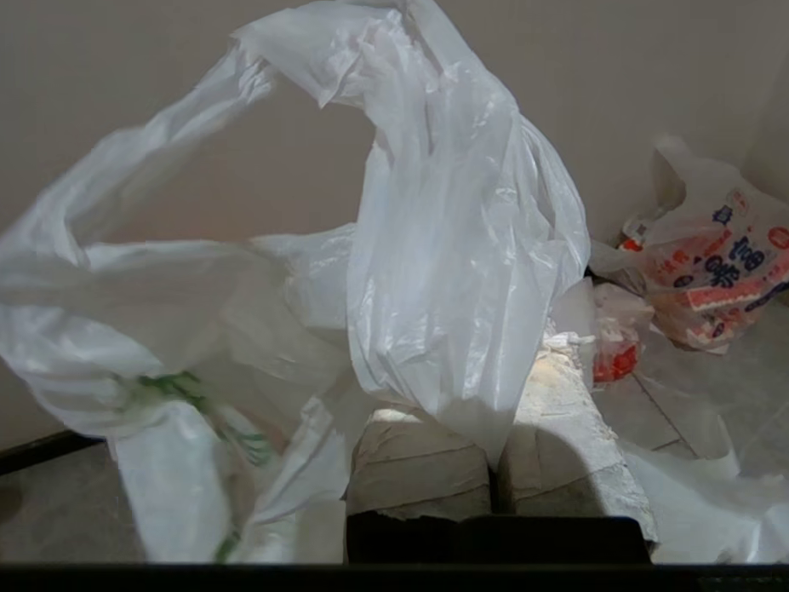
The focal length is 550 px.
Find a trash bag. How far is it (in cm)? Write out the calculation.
Position in the image: (707, 258)
Opposite edges: (656, 316), (750, 184)
Span in pixels = √((750 - 656)² + (316 - 184)²) = 162 px
Real span ≈ 27.1 cm
Distance from the camera = focal length · real span / span in pixels = 550 · 27.1 / 162 = 92.0 cm
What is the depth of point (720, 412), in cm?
90.6
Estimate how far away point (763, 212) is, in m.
0.905
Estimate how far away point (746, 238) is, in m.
0.896
